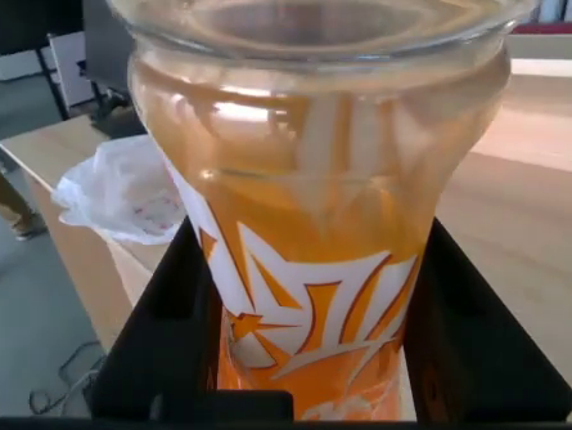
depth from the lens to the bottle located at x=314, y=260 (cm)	7.4
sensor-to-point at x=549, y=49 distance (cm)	49.1
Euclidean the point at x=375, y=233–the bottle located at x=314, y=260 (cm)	1.2
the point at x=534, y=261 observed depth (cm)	42.6
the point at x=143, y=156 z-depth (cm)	71.3
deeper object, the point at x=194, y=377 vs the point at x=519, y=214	point at x=519, y=214
